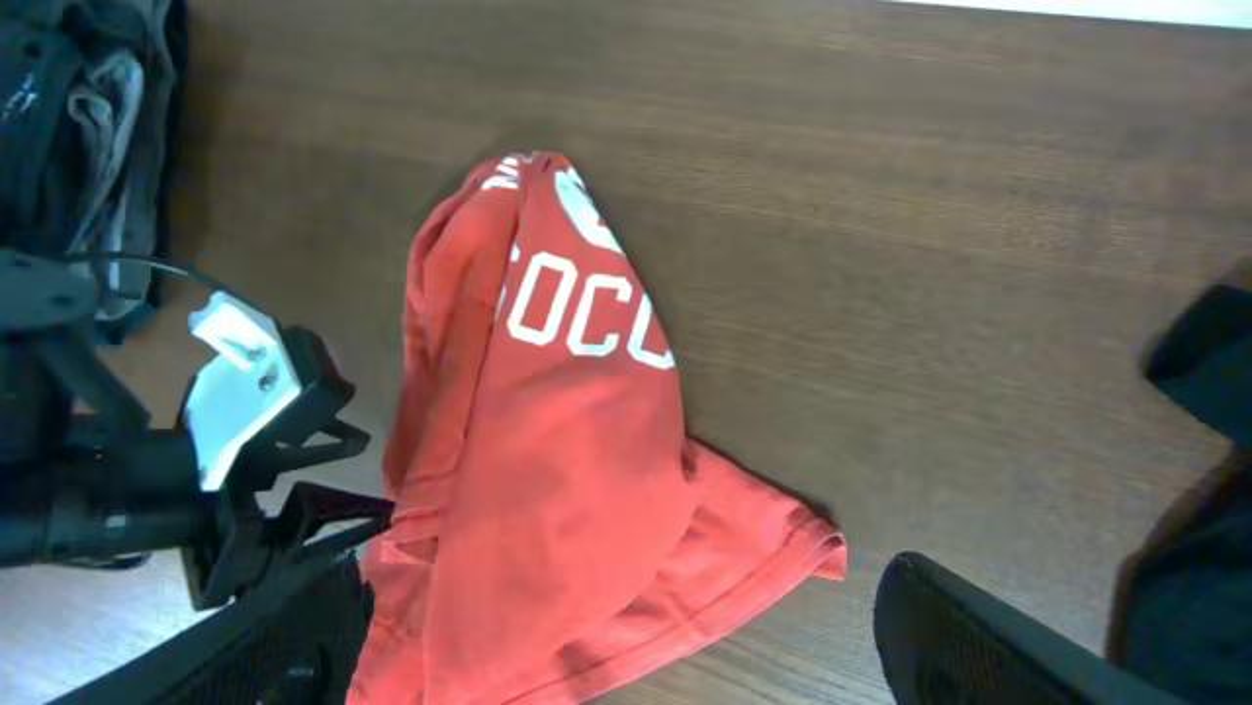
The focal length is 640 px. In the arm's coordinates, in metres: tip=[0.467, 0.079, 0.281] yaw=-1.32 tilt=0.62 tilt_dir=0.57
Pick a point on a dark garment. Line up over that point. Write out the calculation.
Dark garment: at (1188, 596)
Going straight down, the gripper lands at: (726, 485)
Offset right in the picture ≈ 0.223 m
Offset up in the picture ≈ -0.049 m
Picture right, in the arm's axes = (cos(yaw), sin(yaw)) = (cos(-1.32), sin(-1.32)) = (0.248, -0.969)
Picture up, in the arm's axes = (-sin(yaw), cos(yaw)) = (0.969, 0.248)
Move = offset right · picture right + offset up · picture up = 0.223 · (0.248, -0.969) + (-0.049) · (0.969, 0.248) = (0.008, -0.228) m
New position = tip + move = (0.467, 0.079) + (0.008, -0.228) = (0.475, -0.149) m
Distance to move = √(0.008² + (-0.228)²) = 0.228 m
Already lined up (within 0.02 m)? 0.228 ≥ 0.02, so no
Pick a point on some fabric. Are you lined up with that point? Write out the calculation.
Fabric: at (583, 549)
Going straight down, the gripper lands at: (726, 485)
Offset right in the picture ≈ -0.080 m
Offset up in the picture ≈ -0.036 m
Picture right, in the arm's axes = (cos(yaw), sin(yaw)) = (cos(-1.32), sin(-1.32)) = (0.248, -0.969)
Picture up, in the arm's axes = (-sin(yaw), cos(yaw)) = (0.969, 0.248)
Move = offset right · picture right + offset up · picture up = -0.080 · (0.248, -0.969) + (-0.036) · (0.969, 0.248) = (-0.055, 0.069) m
New position = tip + move = (0.467, 0.079) + (-0.055, 0.069) = (0.412, 0.148) m
Distance to move = √((-0.055)² + 0.069²) = 0.088 m
Lined up (within 0.02 m)? 0.088 ≥ 0.02, so no
